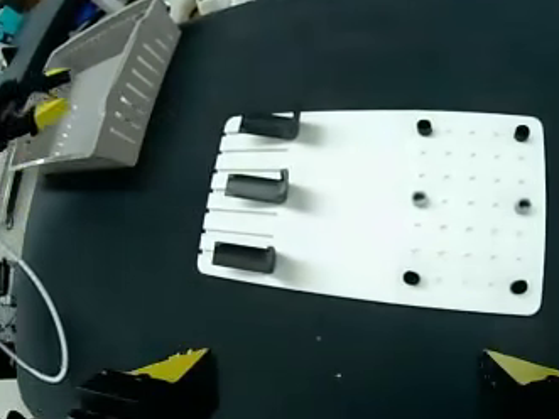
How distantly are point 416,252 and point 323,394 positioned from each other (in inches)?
5.48

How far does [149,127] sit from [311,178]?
25.8cm

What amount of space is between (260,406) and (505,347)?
21.3 centimetres

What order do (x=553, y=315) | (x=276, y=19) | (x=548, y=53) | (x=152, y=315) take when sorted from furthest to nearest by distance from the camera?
(x=276, y=19), (x=152, y=315), (x=548, y=53), (x=553, y=315)

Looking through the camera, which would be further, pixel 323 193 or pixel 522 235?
pixel 323 193

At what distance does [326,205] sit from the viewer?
0.957 feet

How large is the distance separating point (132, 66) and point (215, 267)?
10.83 inches

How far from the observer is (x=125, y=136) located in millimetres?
412

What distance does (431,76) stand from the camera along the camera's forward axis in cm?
28.4

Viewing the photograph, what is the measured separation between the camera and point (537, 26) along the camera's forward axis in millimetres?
246

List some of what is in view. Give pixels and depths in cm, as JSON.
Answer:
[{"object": "board", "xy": [375, 208], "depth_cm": 27.2}]

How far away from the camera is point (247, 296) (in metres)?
0.31

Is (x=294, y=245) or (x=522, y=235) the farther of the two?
(x=294, y=245)

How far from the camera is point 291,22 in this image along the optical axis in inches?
14.89

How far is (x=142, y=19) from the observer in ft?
1.29

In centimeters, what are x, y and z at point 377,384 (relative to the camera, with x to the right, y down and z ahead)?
(7.2, 13.6, 24.5)

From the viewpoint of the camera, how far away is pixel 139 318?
1.224 feet

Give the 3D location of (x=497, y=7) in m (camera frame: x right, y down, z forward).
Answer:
(0.208, -0.212, 0.269)
